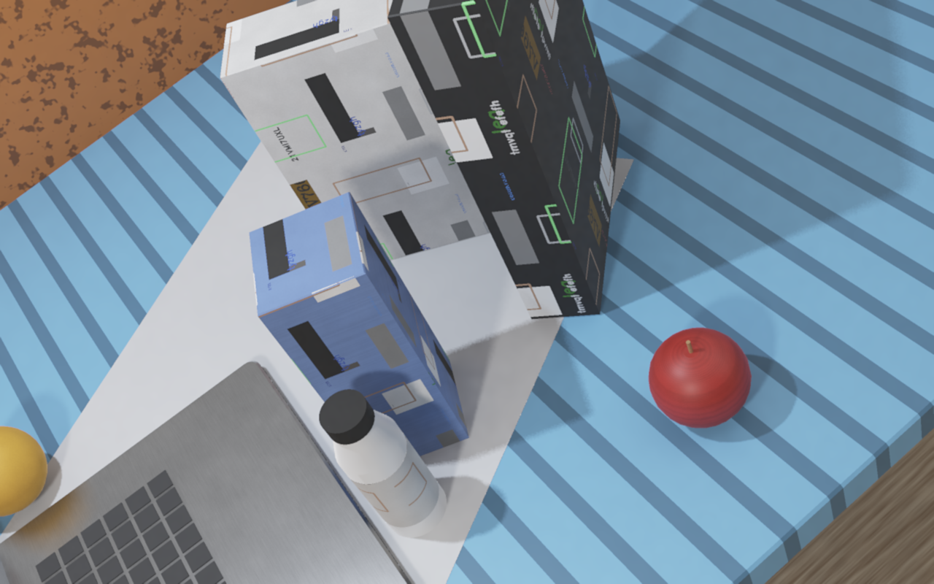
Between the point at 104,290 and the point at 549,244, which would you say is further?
the point at 104,290

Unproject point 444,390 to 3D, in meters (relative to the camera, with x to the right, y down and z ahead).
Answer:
(-0.015, 0.064, 0.750)

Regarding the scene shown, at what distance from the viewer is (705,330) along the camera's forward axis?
702 mm

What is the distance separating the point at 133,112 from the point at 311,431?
0.48 metres

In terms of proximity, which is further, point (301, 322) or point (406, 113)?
point (406, 113)

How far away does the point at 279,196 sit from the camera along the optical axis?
0.99 meters

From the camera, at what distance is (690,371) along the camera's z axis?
0.68 meters

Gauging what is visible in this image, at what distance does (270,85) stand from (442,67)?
172 millimetres

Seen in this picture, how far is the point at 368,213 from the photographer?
2.823ft

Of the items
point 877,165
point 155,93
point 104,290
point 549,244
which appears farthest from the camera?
point 155,93

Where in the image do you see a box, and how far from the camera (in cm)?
[349,119], 79.0 cm

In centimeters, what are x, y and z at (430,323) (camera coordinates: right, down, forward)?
(-2.7, 2.4, 84.8)

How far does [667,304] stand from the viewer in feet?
2.59

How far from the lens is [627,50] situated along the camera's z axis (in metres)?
0.96

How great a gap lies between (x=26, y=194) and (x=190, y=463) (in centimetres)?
43.7

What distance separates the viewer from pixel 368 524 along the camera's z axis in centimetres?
74.5

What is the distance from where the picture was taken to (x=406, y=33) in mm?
622

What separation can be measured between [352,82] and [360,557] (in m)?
0.31
